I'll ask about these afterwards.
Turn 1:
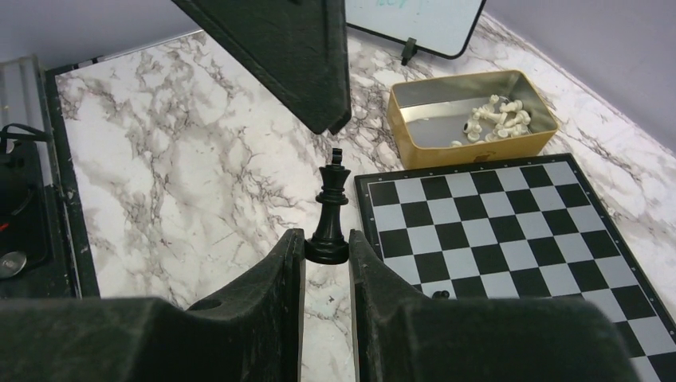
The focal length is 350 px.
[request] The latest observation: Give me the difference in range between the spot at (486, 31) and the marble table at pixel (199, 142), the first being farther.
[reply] 140 millimeters
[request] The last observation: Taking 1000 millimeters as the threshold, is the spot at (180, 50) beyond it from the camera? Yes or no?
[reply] no
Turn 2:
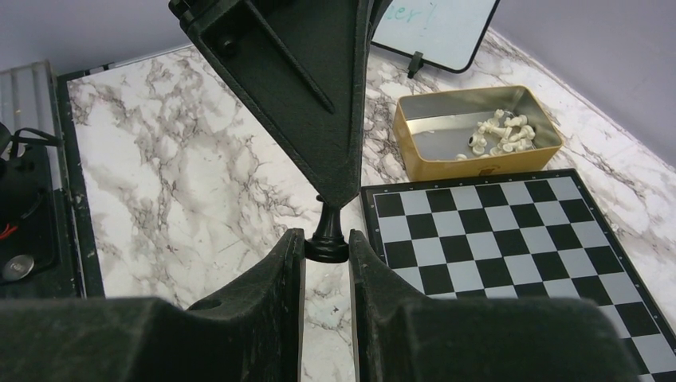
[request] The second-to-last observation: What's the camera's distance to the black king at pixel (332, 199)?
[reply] 138 millimeters
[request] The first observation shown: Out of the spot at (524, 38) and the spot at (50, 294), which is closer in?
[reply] the spot at (50, 294)
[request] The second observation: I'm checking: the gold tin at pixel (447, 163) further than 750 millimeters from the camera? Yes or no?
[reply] no
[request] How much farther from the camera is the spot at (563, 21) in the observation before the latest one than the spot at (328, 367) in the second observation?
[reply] 203 millimeters
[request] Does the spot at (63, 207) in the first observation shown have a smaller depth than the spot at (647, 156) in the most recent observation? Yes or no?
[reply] yes
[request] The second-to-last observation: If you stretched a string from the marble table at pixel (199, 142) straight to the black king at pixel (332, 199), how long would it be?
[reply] 384 millimeters
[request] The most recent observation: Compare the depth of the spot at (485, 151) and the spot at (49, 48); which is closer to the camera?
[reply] the spot at (485, 151)
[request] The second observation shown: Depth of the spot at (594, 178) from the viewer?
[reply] 459 millimeters
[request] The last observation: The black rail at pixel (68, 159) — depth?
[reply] 462 millimeters
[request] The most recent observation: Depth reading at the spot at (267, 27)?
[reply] 119 millimeters
